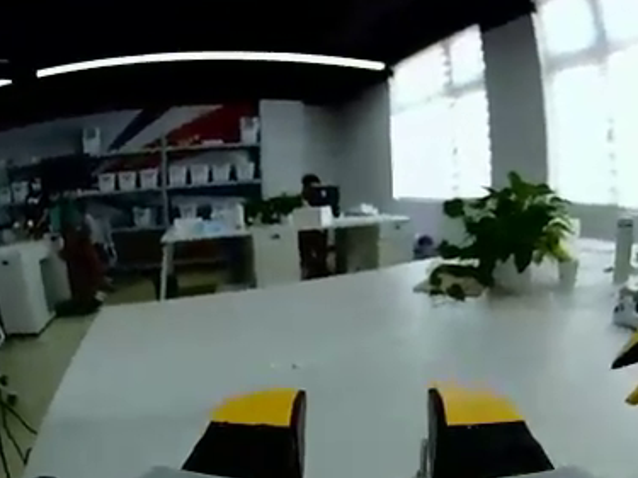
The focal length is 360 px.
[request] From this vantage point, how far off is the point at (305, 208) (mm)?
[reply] 3397 millimeters.
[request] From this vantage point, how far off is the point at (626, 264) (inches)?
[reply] 34.1 inches.
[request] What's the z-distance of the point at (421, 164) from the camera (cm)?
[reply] 390.4 centimeters.
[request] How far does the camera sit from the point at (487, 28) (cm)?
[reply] 252.3 centimeters.
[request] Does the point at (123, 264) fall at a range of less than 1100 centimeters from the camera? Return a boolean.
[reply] True
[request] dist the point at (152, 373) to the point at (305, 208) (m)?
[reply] 2.829 meters.
